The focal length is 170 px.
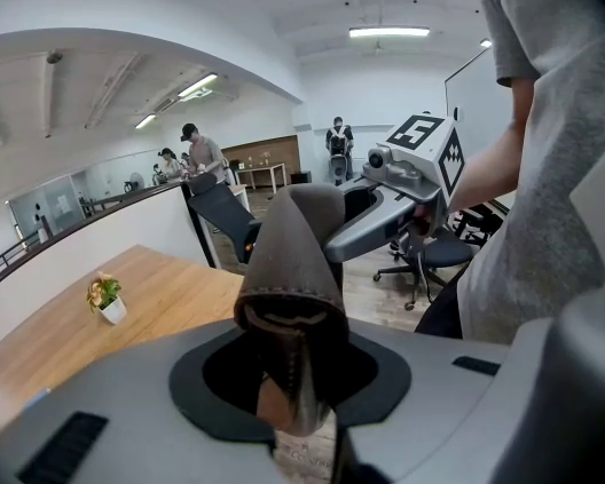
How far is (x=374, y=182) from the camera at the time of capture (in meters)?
0.194

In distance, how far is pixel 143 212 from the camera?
2.625 ft

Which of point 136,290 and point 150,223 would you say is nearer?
point 136,290

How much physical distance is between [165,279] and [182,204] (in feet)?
2.604

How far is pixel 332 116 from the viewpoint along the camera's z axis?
10.829ft

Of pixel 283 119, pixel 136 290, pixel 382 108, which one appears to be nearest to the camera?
pixel 136 290

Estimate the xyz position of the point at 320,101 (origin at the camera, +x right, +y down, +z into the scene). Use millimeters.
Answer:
(476, -3149, 3177)

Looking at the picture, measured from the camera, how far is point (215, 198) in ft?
4.054

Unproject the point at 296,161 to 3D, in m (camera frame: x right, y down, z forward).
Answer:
(-0.139, -2.113, 4.257)

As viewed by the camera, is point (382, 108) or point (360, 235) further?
point (382, 108)

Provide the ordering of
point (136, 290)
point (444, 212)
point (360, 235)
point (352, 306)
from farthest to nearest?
point (352, 306) > point (136, 290) > point (444, 212) > point (360, 235)

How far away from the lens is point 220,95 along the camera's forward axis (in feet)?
10.750

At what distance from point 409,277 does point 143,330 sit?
1802 mm

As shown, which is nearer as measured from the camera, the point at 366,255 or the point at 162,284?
the point at 162,284

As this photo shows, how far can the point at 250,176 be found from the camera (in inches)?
179.84

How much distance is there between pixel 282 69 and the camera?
2150 millimetres

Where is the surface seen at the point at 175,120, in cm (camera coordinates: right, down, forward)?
(-435.0, -419.9, 420.2)

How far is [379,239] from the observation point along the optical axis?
0.149m

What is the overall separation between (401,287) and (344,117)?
364.7 cm

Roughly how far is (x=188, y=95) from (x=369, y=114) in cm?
429.6

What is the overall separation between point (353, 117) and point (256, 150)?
2.695 meters

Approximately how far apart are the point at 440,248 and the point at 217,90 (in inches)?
207.95

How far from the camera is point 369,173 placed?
0.199 metres
